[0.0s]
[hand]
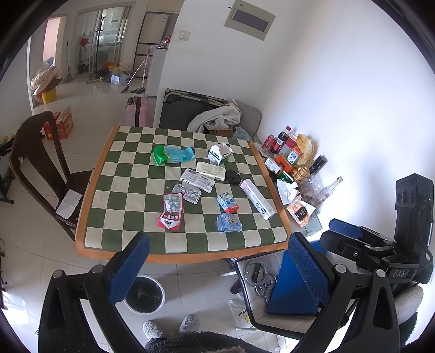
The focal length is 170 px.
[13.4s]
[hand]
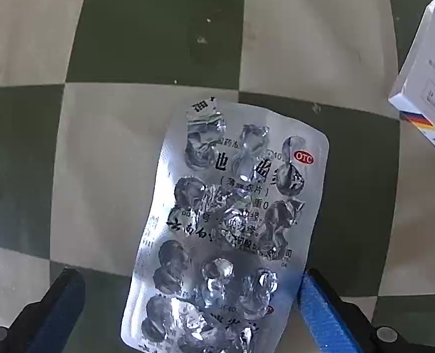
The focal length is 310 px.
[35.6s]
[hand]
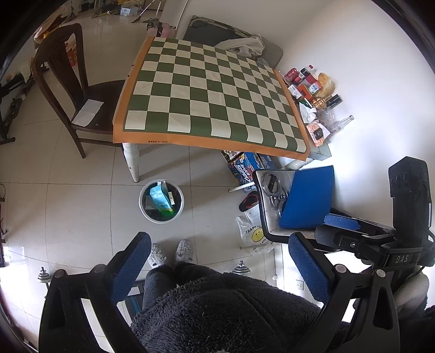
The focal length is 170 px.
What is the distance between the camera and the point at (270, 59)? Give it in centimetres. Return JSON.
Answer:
{"value_cm": 123.2}
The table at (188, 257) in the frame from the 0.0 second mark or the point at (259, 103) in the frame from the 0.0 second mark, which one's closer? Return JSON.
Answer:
{"value": "table at (188, 257) in the frame from the 0.0 second mark"}
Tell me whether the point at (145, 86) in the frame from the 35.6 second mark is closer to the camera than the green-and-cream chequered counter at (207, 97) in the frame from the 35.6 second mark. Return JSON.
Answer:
{"value": true}
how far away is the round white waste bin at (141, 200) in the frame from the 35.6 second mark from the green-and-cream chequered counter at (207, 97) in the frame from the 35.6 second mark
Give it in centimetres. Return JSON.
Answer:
{"value_cm": 60.6}
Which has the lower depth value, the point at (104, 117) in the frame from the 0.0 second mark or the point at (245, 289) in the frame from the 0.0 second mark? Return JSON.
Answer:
{"value": "point at (245, 289) in the frame from the 0.0 second mark"}
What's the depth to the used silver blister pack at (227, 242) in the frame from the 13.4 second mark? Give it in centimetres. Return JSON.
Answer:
{"value_cm": 11.0}
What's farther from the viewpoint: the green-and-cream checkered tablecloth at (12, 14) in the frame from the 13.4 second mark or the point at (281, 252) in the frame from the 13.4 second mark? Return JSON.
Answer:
{"value": "green-and-cream checkered tablecloth at (12, 14) in the frame from the 13.4 second mark"}
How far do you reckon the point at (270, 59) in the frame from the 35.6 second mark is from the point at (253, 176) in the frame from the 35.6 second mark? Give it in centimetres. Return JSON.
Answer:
{"value_cm": 124.9}
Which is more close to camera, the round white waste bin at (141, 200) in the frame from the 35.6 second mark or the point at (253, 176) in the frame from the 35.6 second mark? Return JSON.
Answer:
{"value": "round white waste bin at (141, 200) in the frame from the 35.6 second mark"}
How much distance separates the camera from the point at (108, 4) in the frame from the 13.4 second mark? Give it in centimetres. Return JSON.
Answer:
{"value_cm": 13.2}
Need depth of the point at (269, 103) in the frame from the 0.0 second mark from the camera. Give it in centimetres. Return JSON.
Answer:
{"value_cm": 134.4}
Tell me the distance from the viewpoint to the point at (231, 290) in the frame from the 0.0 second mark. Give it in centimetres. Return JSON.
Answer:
{"value_cm": 110.1}
